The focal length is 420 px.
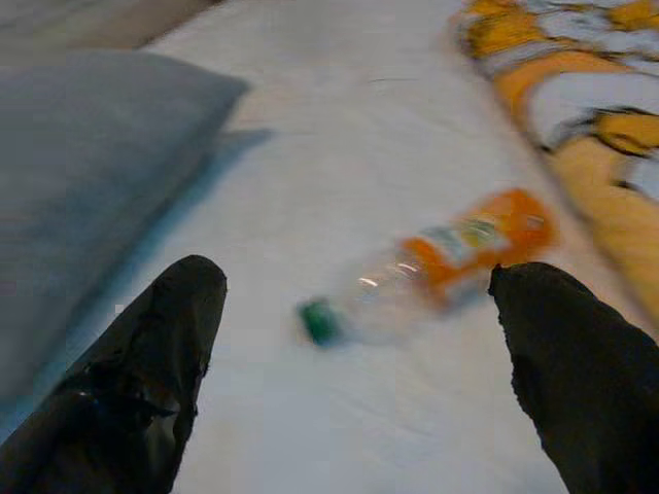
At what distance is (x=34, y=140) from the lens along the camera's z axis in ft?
1.058

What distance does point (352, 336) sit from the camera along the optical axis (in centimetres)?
29.3

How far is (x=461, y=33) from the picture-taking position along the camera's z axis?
57.7cm

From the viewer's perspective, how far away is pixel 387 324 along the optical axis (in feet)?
0.965

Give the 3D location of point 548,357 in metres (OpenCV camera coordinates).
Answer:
(0.042, 0.022, 0.080)

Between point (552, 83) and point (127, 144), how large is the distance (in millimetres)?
402

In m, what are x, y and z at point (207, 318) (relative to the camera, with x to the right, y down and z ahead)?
(-0.026, 0.016, 0.089)

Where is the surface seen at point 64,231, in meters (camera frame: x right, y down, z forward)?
(-0.192, -0.009, 0.300)

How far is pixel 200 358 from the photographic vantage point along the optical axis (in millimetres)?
82

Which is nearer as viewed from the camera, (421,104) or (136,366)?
(136,366)

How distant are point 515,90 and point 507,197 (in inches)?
8.18

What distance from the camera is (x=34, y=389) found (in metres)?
0.286

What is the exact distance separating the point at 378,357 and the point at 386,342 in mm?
13

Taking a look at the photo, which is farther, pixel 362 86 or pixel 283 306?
pixel 362 86

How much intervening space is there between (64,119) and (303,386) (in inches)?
11.42

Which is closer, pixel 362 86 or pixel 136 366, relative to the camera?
pixel 136 366

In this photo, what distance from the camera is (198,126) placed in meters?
0.424

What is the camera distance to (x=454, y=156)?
0.421 m

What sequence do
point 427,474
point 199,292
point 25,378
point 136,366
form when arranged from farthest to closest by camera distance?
point 25,378 > point 427,474 > point 199,292 > point 136,366

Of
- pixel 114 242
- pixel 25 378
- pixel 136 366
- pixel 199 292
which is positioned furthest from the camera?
pixel 114 242

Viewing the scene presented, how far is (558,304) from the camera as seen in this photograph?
0.079 m

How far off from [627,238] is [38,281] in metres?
0.394

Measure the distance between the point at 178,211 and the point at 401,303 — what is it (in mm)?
257
